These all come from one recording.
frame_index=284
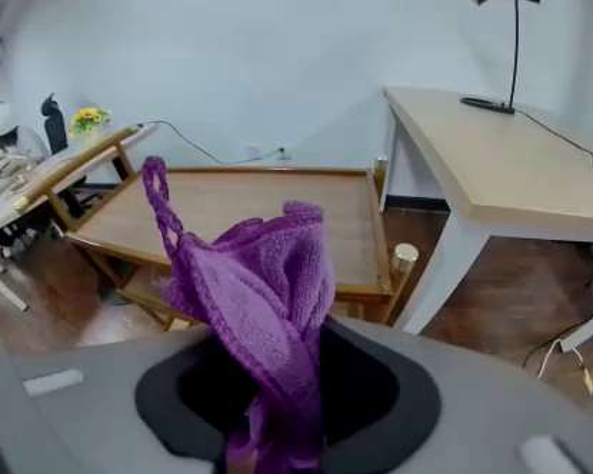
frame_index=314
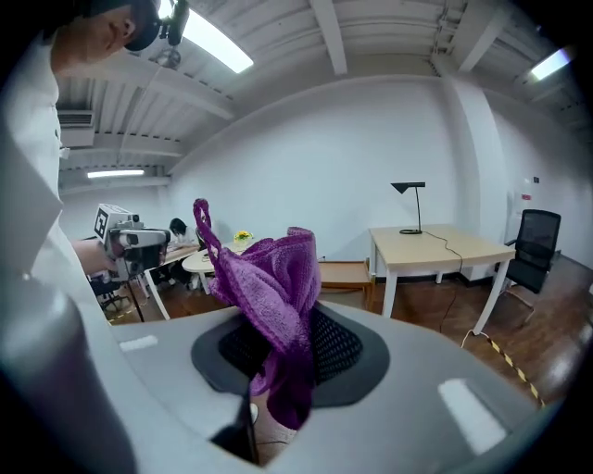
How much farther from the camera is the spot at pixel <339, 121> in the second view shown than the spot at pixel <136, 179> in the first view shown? 32.8 inches
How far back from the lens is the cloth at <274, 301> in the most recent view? 3.2 inches
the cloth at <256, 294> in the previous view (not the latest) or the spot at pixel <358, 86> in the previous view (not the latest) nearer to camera the cloth at <256, 294> in the previous view (not the latest)
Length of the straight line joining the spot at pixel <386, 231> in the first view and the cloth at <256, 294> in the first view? 47.1 inches
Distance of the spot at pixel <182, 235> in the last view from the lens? 68.3 inches
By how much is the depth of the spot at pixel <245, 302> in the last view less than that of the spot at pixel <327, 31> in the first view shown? 24.7 inches
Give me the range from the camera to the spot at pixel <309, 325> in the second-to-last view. 3.8 inches
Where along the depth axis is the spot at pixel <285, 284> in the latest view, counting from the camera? 3.7 inches
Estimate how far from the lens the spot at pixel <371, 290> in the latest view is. 25.5 inches
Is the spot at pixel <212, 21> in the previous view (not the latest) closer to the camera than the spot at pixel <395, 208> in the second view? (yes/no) yes
